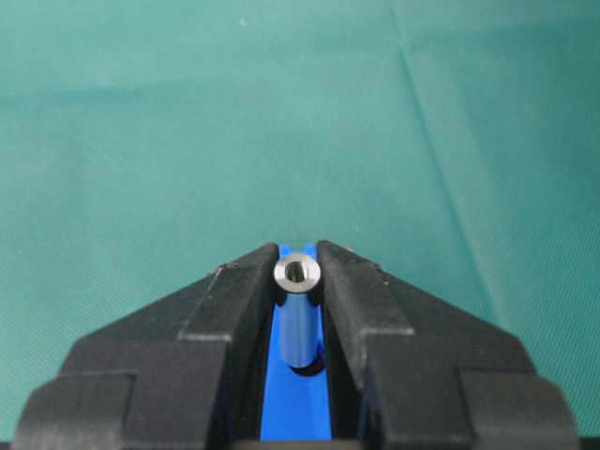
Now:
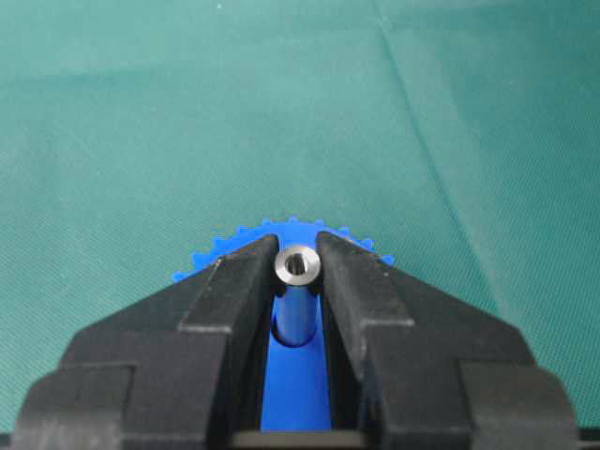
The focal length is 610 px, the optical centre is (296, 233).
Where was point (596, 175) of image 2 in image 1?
out of view
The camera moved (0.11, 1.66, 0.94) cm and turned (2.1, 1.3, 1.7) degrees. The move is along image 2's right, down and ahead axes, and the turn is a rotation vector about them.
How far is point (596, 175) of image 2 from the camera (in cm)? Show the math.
Match in image 1: out of view, so can't triangulate
Estimated depth ≈ 23.7 cm
